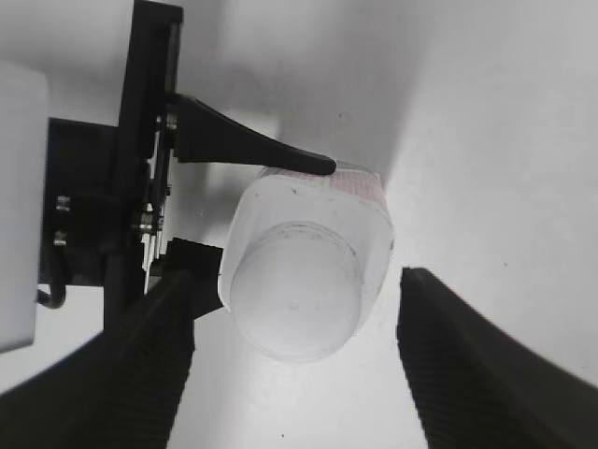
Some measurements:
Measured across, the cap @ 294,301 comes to 4 cm.
